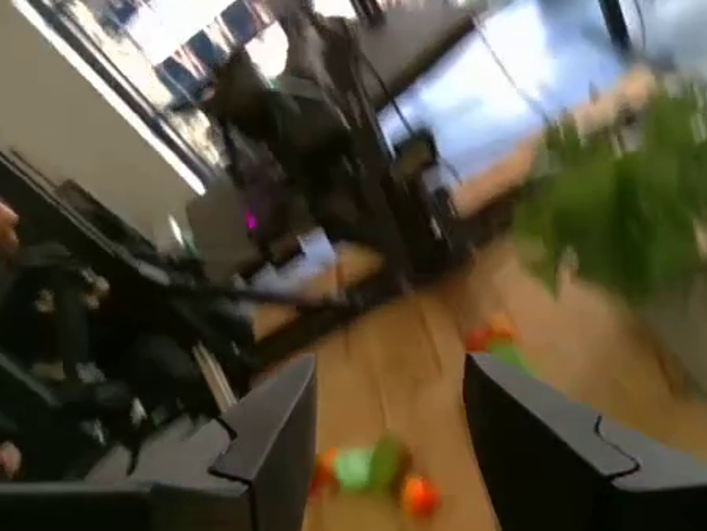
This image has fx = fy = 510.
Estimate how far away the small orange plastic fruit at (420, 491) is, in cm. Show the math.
Real size ≈ 3.9 cm
Edges: (420, 476), (420, 517)
Apparent size = 517 - 476 = 41 px
Distance = focal length * real size / apparent size = 510 * 3.9 / 41 = 48.5 cm
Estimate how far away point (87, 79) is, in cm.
310.5
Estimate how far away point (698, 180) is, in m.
0.339
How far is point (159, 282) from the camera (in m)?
0.708
